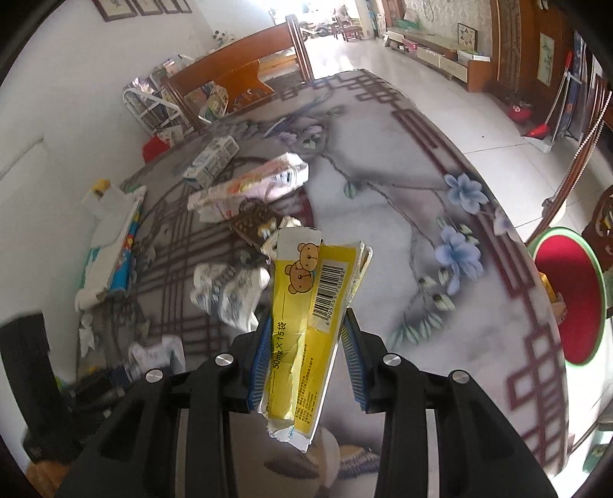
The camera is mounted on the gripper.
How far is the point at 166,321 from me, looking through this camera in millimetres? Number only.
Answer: 284
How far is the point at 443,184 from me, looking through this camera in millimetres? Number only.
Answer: 249
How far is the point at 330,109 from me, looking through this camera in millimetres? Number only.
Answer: 395
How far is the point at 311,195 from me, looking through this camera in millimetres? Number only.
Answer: 301
